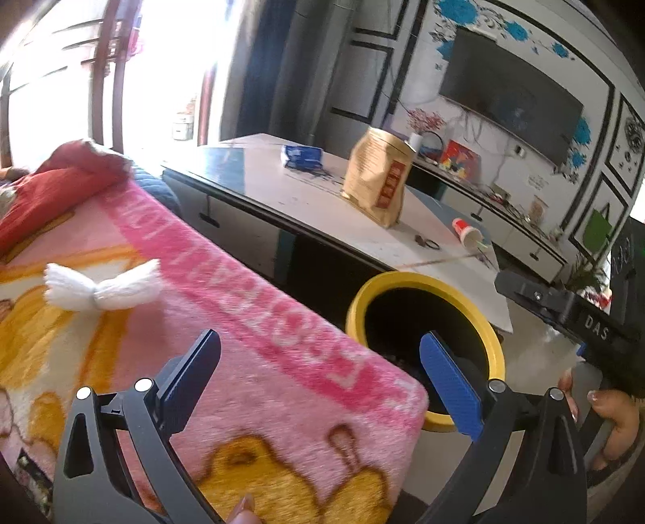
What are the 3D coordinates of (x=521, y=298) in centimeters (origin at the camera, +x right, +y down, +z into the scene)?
(15.5, 2.6, 14.4)

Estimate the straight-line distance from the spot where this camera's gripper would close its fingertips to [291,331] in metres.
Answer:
0.090

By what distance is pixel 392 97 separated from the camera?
5.659 ft

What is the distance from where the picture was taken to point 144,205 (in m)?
0.295

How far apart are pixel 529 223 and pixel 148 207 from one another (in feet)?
7.604

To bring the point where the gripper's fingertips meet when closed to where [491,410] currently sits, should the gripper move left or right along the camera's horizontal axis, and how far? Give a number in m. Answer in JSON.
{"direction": "right", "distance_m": 0.053}

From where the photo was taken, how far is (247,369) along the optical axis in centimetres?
17.5

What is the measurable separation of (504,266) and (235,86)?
243.0 cm

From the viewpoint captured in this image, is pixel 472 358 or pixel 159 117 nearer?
pixel 472 358

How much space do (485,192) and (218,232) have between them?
77.67 inches

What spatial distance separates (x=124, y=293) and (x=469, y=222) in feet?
3.820

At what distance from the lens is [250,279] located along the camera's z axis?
24.5cm

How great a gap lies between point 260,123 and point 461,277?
180.8 cm

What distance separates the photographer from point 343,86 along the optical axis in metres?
1.843

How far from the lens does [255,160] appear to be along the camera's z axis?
87.9 cm

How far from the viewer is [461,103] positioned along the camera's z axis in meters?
1.427

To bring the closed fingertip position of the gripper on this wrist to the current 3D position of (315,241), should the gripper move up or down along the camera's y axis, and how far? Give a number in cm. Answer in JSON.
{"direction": "up", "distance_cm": 9.2}

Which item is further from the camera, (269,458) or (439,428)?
(439,428)

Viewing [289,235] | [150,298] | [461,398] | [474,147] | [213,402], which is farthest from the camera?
[474,147]

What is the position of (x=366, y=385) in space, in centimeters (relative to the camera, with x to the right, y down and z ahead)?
(3.8, 10.1, 18.8)

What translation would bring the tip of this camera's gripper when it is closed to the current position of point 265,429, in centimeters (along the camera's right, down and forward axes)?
(-3.8, 8.0, 1.3)

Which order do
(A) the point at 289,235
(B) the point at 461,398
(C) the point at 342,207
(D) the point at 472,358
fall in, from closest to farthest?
1. (B) the point at 461,398
2. (D) the point at 472,358
3. (A) the point at 289,235
4. (C) the point at 342,207

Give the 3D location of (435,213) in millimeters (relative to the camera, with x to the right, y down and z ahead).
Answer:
(458, -206, 901)

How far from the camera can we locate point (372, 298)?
1.185ft

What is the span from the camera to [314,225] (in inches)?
24.04

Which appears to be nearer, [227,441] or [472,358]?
[227,441]

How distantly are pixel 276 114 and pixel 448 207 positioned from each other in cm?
156.7
